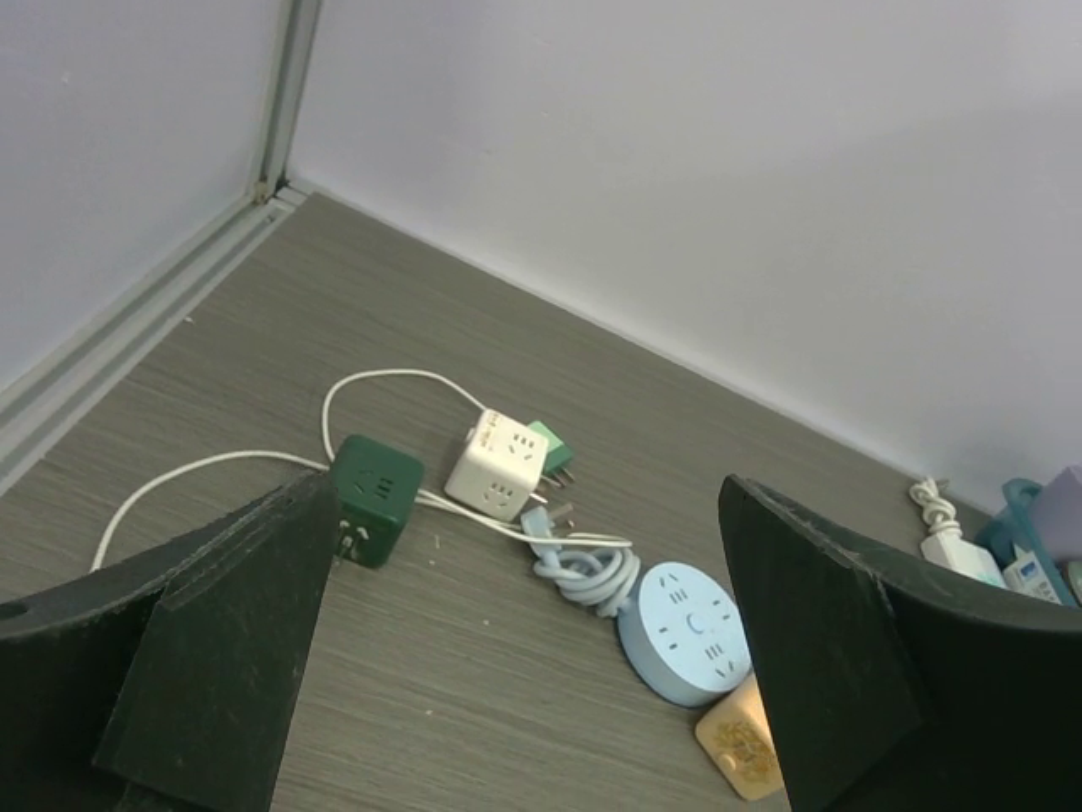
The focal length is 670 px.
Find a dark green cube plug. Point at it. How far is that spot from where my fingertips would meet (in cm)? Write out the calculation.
Where the fingertips would meet: pixel (527, 491), depth ~ 14.9 cm
Dark green cube plug: pixel (377, 477), depth ~ 41.5 cm
Forward = object depth - fingertip depth = 41.5 - 14.9 = 26.6 cm
Right of the fingertips ~ -10.0 cm
Down from the fingertips ~ 2.4 cm
Distance = sqrt(forward**2 + right**2 + down**2) = sqrt(26.6**2 + (-10.0)**2 + 2.4**2) = 28.5 cm
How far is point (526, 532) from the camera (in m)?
0.481
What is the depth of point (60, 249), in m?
0.445
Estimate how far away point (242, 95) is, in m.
0.606
